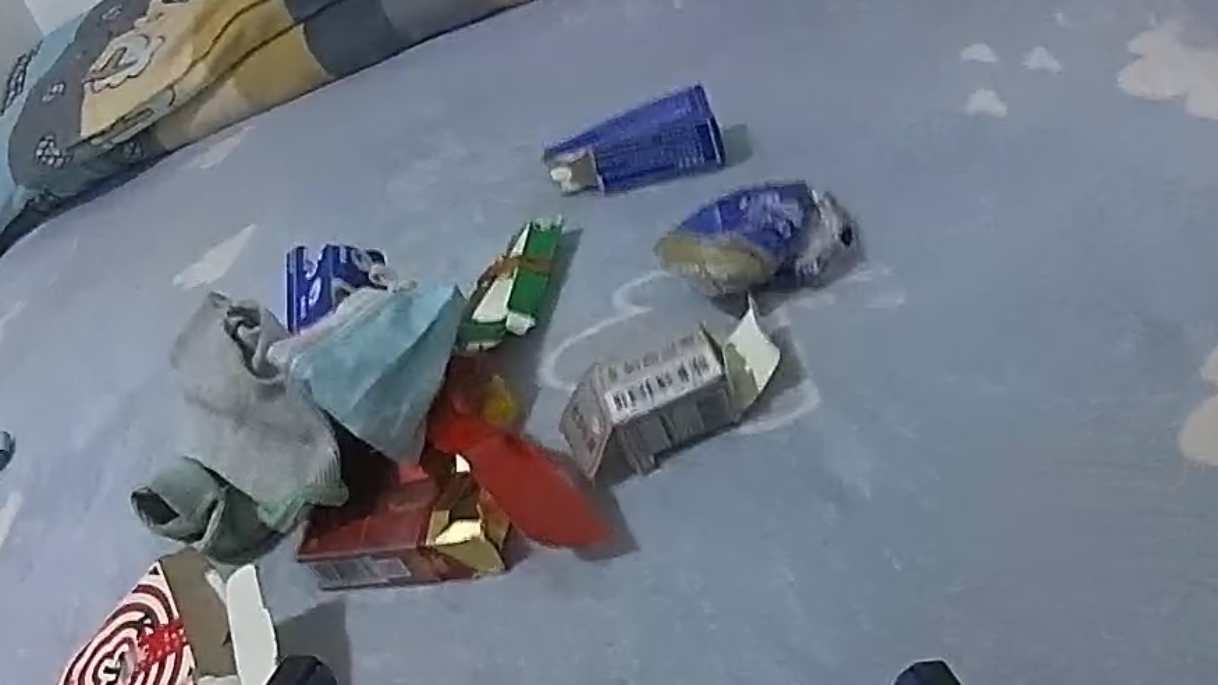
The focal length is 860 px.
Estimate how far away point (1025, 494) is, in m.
0.261
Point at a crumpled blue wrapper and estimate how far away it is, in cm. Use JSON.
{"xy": [762, 234], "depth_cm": 35.7}
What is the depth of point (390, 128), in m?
0.688
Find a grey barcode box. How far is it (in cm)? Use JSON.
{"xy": [650, 401], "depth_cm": 30.9}
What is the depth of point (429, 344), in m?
0.331
